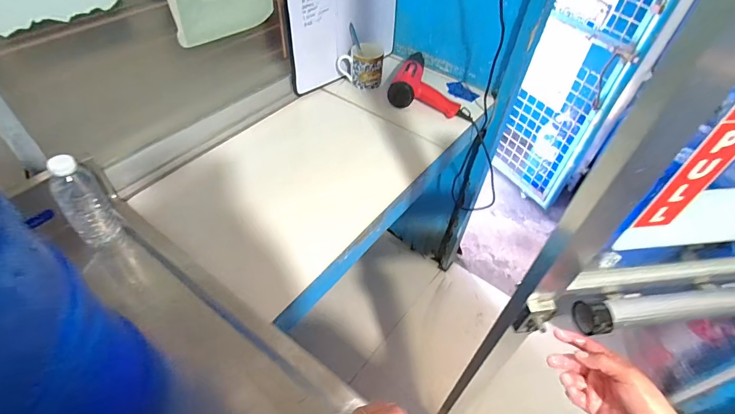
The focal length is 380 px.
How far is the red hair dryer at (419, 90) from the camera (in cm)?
103.4
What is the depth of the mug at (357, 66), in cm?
107.2
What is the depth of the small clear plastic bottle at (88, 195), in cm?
59.3
